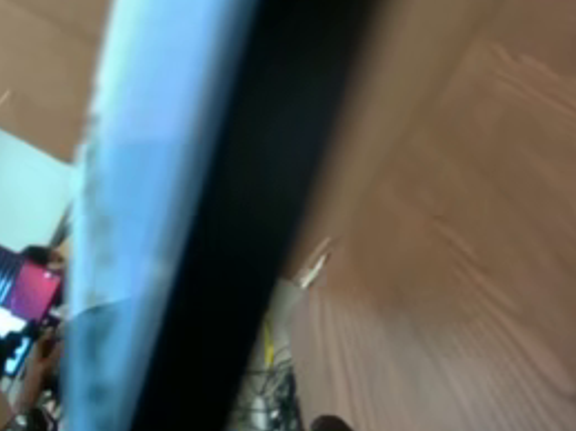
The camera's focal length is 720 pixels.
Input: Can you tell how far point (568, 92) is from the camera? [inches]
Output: Estimated at 24.6 inches.
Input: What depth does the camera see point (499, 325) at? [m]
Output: It's 0.563 meters away.
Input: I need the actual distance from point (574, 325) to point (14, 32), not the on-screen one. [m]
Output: They're about 0.620 meters apart.
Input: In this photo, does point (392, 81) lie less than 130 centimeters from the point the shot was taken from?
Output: Yes.
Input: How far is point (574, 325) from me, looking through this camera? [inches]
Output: 19.6 inches or so.
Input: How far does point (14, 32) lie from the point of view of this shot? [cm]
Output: 76.3 centimeters from the camera.
